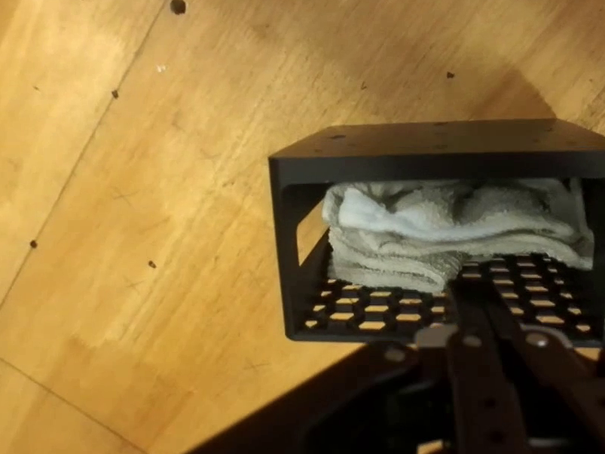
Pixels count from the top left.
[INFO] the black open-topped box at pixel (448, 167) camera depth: 19.8 centimeters.
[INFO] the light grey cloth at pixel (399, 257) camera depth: 24.3 centimeters.
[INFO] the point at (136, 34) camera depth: 35.5 centimeters.
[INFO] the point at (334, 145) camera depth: 24.0 centimeters.
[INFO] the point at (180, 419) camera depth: 42.6 centimeters.
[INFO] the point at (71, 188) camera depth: 39.5 centimeters.
